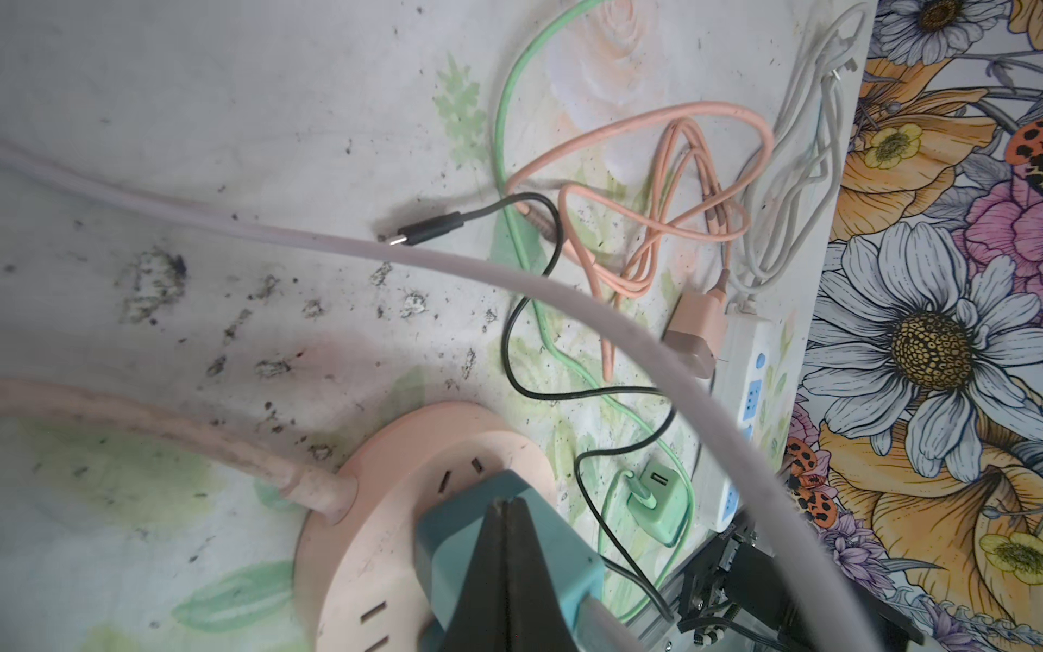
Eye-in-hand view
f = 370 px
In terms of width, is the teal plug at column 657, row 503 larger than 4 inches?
no
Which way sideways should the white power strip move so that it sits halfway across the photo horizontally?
left
